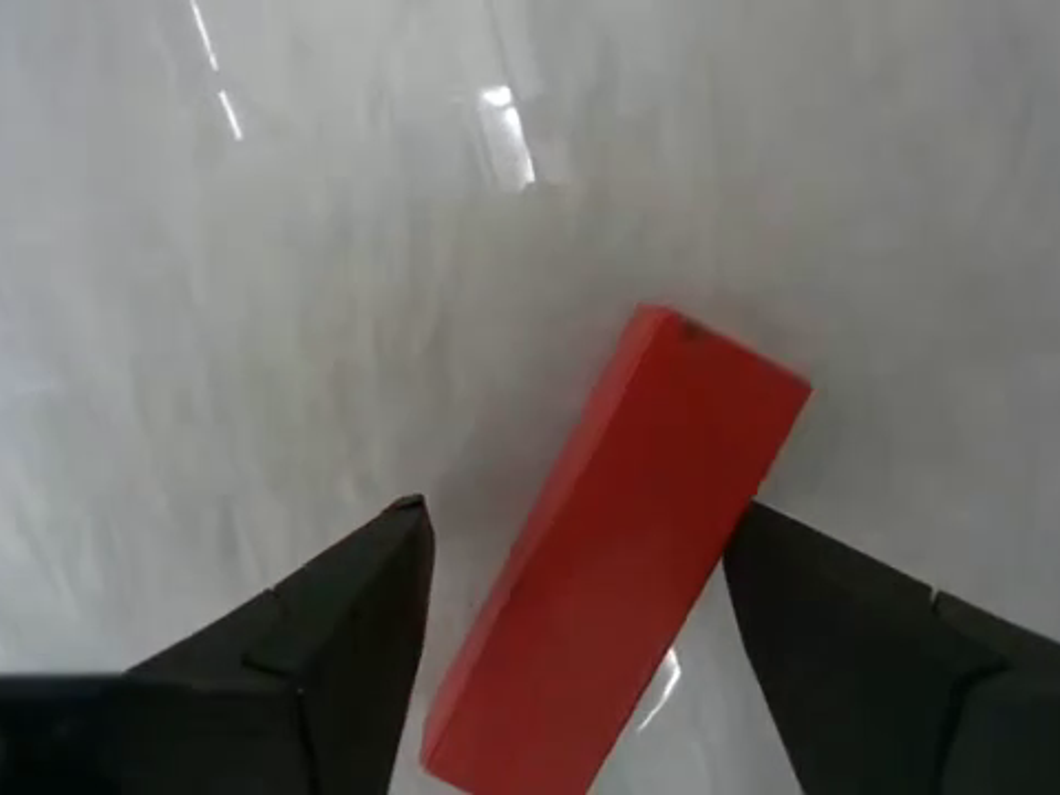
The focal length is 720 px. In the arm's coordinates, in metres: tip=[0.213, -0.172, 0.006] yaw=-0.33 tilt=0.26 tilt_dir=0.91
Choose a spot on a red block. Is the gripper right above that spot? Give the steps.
Red block: at (632, 550)
Spot straight below the gripper: (582, 528)
Offset right in the image ≈ 0.005 m
Offset up in the image ≈ 0.000 m
Image right, in the arm's axes = (cos(yaw), sin(yaw)) = (cos(-0.33), sin(-0.33)) = (0.946, -0.324)
Image up, in the arm's axes = (-sin(yaw), cos(yaw)) = (0.324, 0.946)
Move = offset right · image right + offset up · image up = 0.005 · (0.946, -0.324) + 0.000 · (0.324, 0.946) = (0.005, -0.002) m
Goal = tip + move = (0.213, -0.172) + (0.005, -0.002) = (0.218, -0.174) m
Distance to move = √(0.005² + (-0.002)²) = 0.005 m
Lined up (within 0.02 m)? 0.005 < 0.02, so yes
